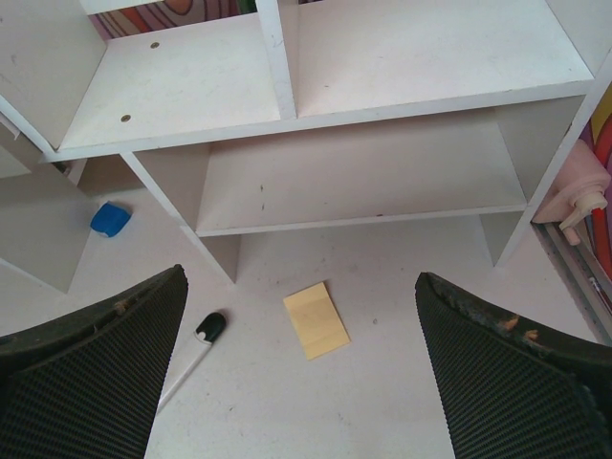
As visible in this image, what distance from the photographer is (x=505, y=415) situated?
3.36 inches

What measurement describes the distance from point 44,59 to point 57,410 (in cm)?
29.9

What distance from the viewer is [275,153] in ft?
1.361

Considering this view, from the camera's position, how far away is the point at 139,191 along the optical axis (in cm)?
59.8

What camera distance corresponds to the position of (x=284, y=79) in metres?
0.228

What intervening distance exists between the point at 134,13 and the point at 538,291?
0.722 m

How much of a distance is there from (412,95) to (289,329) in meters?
0.290

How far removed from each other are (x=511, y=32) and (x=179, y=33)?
273mm

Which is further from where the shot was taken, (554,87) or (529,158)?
(529,158)

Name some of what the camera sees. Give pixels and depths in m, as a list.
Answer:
- bookshelf (382, 57): 0.270 m

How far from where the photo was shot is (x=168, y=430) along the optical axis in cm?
40.0

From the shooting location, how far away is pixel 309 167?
1.298ft

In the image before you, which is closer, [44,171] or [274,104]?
[274,104]

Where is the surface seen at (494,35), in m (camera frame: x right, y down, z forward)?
(0.132, -0.138, 0.262)

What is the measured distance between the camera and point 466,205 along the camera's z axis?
0.342 meters

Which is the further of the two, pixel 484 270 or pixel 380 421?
pixel 484 270

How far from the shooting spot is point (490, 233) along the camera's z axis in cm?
43.5

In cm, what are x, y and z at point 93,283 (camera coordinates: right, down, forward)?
(-29.3, 6.9, 52.1)
